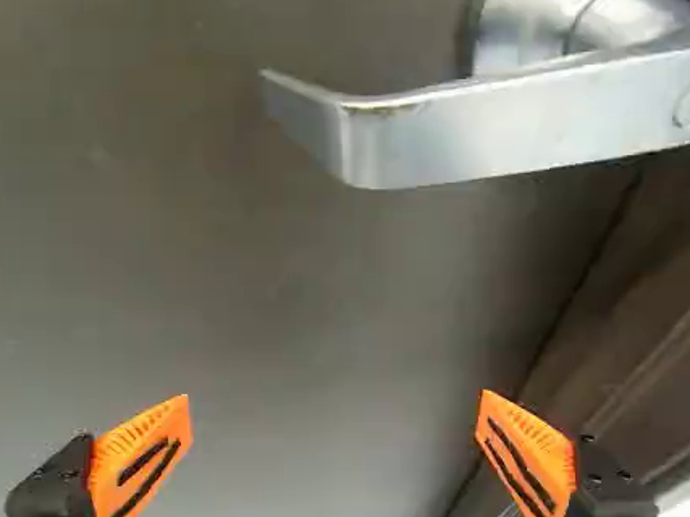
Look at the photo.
Guess how far the surface at (181, 440) is from the lens. In meters, please. Number only.
=> 0.167
What distance separates the surface at (503, 462) from the camera? In meters, please. Number only.
=> 0.151
Compute the depth of the surface at (109, 435) in camera coordinates. In meters, please. Number only.
=> 0.132
Where along the depth axis is the surface at (136, 495), counting from the camera? In meters, please. Number only.
=> 0.130
Could you check which is nearer to the camera, the surface at (147, 417) or the surface at (104, 454)?
=> surface at (104, 454)
